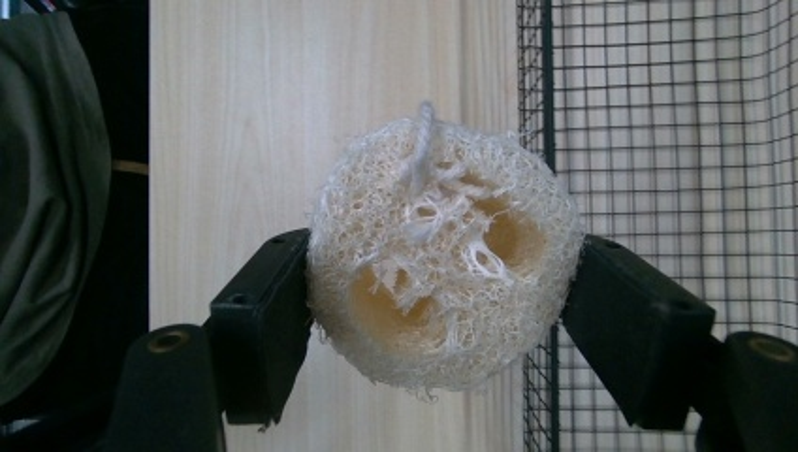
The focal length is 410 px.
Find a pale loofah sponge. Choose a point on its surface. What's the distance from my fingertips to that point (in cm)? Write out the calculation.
Where the fingertips would meet: at (430, 249), depth ≈ 11.2 cm
Pale loofah sponge: at (446, 236), depth ≈ 7.1 cm
Ahead = object depth - fingertip depth = 7.1 - 11.2 = -4.1 cm
Right of the fingertips ≈ 0.0 cm
Down from the fingertips ≈ -0.5 cm
Distance = √(ahead² + right² + down²) = √((-4.1)² + 0.0² + (-0.5)²) = 4.1 cm
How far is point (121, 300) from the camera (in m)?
0.37
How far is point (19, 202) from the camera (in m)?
0.33
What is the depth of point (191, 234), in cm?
27.1
